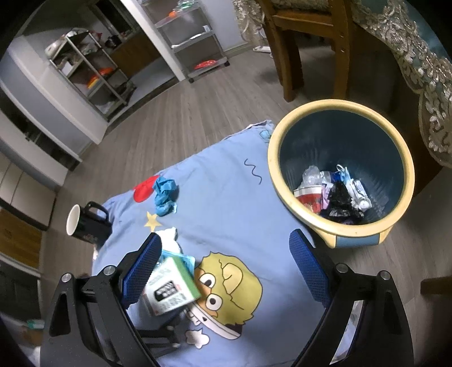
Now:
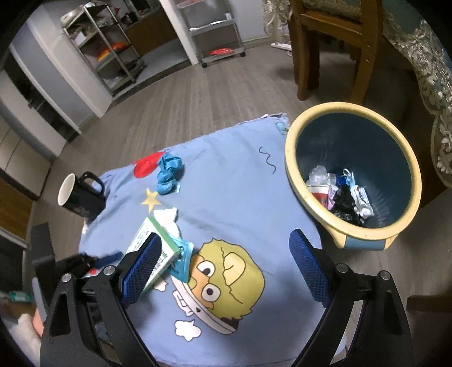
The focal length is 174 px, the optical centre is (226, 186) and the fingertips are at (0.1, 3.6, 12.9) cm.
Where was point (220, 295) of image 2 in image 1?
[222, 303]
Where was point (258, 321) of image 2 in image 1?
[261, 324]
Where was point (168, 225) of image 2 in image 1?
[169, 243]
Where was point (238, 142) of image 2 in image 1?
[225, 158]
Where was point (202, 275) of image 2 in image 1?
[205, 287]
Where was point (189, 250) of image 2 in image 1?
[191, 264]
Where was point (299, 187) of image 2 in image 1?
[284, 194]
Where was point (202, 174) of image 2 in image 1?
[195, 192]
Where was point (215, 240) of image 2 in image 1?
[213, 253]
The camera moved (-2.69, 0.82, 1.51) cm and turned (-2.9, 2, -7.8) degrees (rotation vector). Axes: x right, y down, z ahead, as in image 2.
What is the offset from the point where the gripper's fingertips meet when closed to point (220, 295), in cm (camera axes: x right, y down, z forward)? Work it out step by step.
In image 1: (222, 303)
Lens distortion: too large to triangulate
Depth by eye ~ 20.6 cm
Right of the camera ~ -0.8 cm
Down from the camera ~ 14.9 cm
From the fingertips = (right, down, depth) - fingertips = (-0.8, 14.9, 20.6) - (0.1, 3.6, 12.9) = (-0.9, 11.3, 7.7) cm
Between the fingers? no
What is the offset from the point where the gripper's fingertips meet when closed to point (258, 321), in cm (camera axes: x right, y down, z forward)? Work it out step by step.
In image 1: (261, 324)
Lens distortion: too large to triangulate
Depth by eye ~ 17.4 cm
Right of the camera ~ 4.1 cm
Down from the camera ~ 17.6 cm
From the fingertips = (right, down, depth) - fingertips = (4.1, 17.6, 17.4) - (0.1, 3.6, 12.9) = (4.0, 14.0, 4.5) cm
Between the fingers? no
